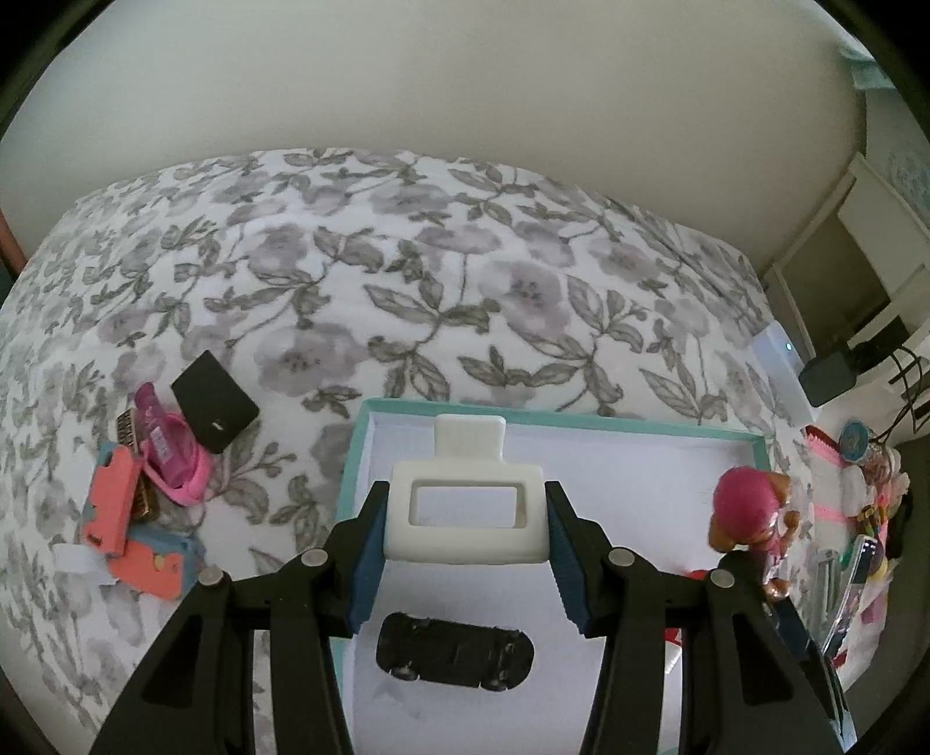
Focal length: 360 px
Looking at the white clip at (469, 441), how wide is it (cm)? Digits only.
4.9
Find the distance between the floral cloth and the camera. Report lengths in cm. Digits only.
25.0
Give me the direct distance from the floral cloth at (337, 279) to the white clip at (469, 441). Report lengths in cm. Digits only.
19.6
